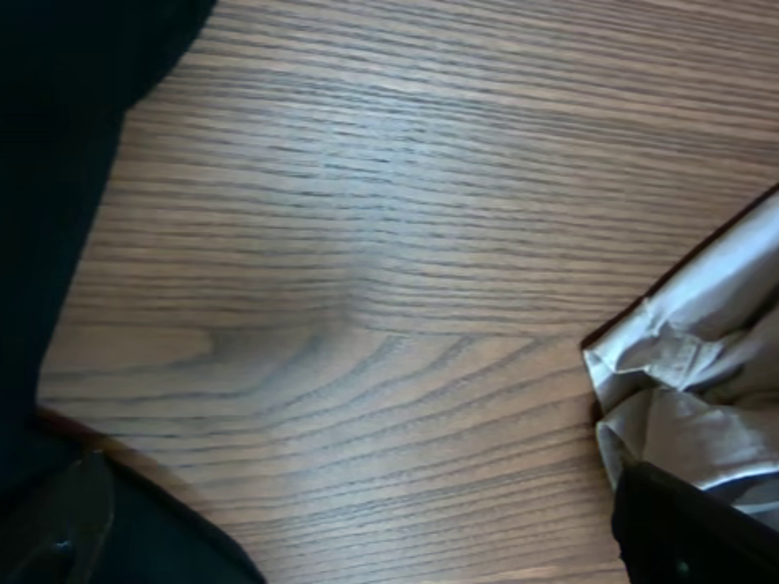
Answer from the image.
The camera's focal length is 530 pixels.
if the hand moves 72 mm straight ahead, does it still fall short of the shorts at (771, 325)
=> yes
What lateral offset separates the shorts at (771, 325) from the gripper's fingertips? Use a full sentence.
=> The lateral offset of the shorts at (771, 325) from the gripper fingertips is 175 mm to the right.
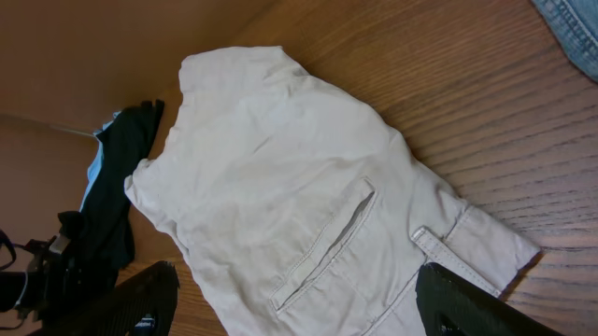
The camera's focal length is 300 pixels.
if the hand moves 70 mm straight ahead, does it still fall short of the welt pocket at (327, 246)
=> yes
What lateral offset separates the welt pocket at (327, 246) from the gripper's fingertips? Use a full sentence.
=> The lateral offset of the welt pocket at (327, 246) from the gripper fingertips is 25 mm to the right.
